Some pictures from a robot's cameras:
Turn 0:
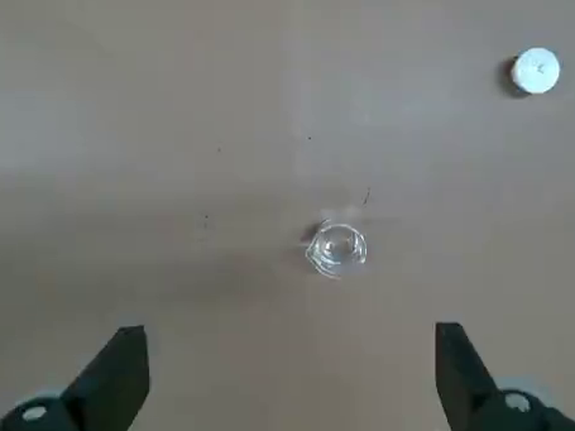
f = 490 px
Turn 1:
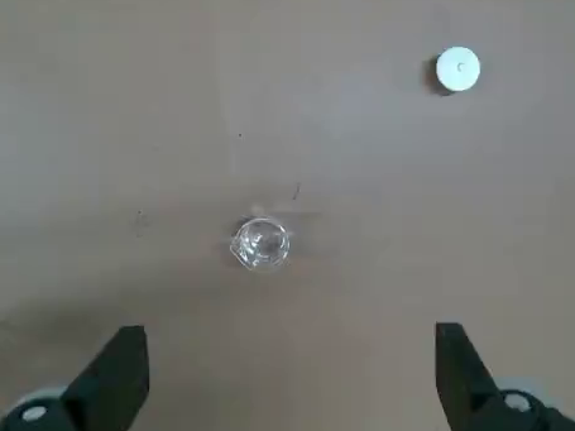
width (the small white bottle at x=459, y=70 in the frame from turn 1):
54 mm
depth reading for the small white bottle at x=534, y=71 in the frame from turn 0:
556 mm
